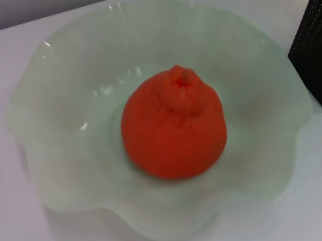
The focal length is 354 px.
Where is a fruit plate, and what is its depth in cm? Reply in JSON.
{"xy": [70, 67], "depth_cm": 30.4}
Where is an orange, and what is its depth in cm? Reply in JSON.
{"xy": [175, 130], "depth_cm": 25.3}
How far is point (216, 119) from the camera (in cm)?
27.4
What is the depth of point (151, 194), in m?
0.273
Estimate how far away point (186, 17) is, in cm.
33.6
